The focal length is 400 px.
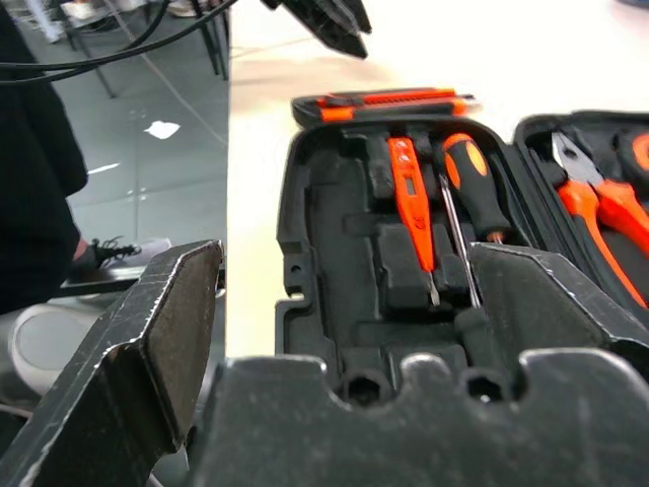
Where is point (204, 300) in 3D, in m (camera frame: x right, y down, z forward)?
(-0.025, 0.012, 0.086)

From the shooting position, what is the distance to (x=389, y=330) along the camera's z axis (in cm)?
20.5

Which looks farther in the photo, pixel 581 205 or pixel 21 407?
pixel 21 407

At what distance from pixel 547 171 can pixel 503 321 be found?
190mm

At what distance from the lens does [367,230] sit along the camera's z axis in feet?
0.807

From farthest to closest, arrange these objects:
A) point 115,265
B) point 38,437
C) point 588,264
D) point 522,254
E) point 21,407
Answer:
point 115,265 → point 21,407 → point 588,264 → point 522,254 → point 38,437

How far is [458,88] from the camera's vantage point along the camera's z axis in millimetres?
337

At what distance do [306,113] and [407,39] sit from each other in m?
0.170

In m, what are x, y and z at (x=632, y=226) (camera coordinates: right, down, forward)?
(0.173, -0.009, 0.221)

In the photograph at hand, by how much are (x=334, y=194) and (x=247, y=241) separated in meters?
0.065

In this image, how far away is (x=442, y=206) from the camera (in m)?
0.246

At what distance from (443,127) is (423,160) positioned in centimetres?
3.0

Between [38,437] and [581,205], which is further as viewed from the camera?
[581,205]

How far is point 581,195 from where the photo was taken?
230mm

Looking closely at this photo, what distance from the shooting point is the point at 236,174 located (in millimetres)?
289

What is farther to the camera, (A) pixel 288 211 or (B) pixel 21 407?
(B) pixel 21 407

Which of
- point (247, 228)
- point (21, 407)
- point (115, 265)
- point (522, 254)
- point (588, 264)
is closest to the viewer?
point (522, 254)

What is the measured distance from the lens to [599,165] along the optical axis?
0.251m

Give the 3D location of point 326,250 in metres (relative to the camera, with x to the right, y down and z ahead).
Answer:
(0.003, 0.004, 0.237)

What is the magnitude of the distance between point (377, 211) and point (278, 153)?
9.3 cm

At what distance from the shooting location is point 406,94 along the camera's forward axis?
1.049 feet

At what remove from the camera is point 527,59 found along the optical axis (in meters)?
0.364

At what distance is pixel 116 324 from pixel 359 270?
17.6 cm
